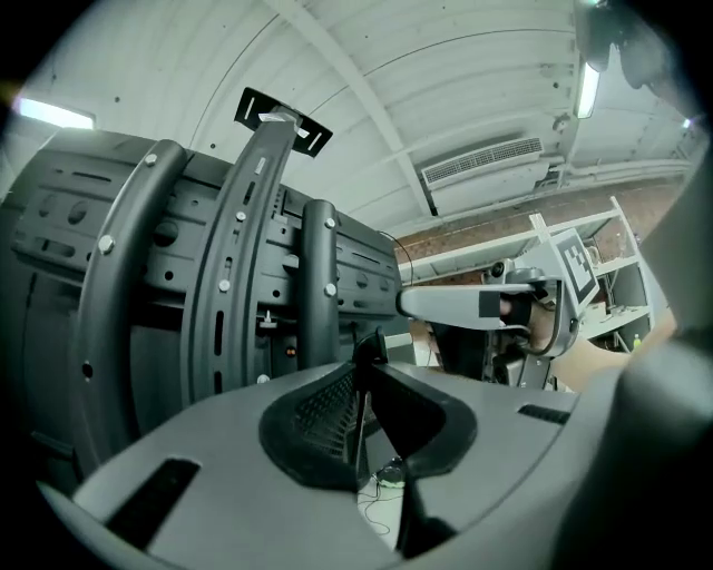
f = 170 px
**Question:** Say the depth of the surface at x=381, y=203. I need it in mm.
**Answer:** 2087

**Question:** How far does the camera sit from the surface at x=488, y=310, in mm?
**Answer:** 96

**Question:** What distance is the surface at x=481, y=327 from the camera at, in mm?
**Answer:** 98

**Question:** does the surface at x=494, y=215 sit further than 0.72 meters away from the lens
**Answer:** yep

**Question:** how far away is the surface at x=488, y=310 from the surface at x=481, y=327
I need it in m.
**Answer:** 0.013

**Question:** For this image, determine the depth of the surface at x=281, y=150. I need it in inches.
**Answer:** 9.6

